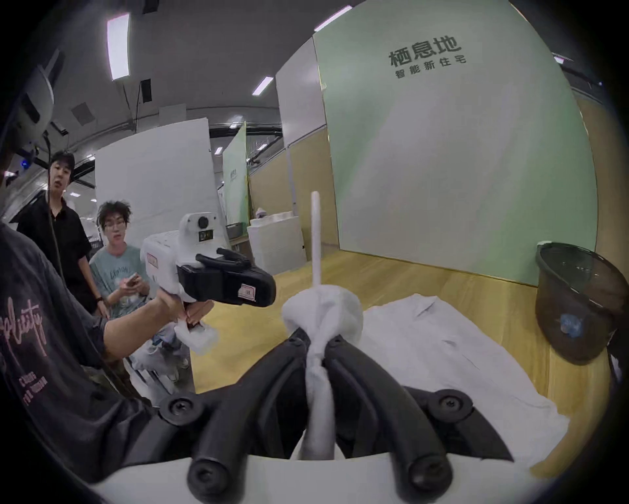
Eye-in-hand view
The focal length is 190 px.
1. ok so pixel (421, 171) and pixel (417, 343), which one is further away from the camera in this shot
Given pixel (421, 171) and pixel (417, 343), the farther one from the lens is pixel (421, 171).
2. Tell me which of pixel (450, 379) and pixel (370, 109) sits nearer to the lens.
Between pixel (450, 379) and pixel (370, 109), the one closer to the camera is pixel (450, 379).
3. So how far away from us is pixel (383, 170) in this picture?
The camera is separated from pixel (383, 170) by 66.4 centimeters.
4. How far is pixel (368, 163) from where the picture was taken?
Along the camera's viewing axis, pixel (368, 163) is 70.6 centimeters out.
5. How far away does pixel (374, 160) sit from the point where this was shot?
From the lens, pixel (374, 160) is about 68.1 centimeters away.
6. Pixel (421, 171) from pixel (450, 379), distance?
Going straight from pixel (421, 171) to pixel (450, 379) covers 61.9 centimeters.
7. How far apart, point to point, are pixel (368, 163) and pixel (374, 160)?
Taking depth into account, pixel (368, 163) and pixel (374, 160) are 3.0 centimeters apart.
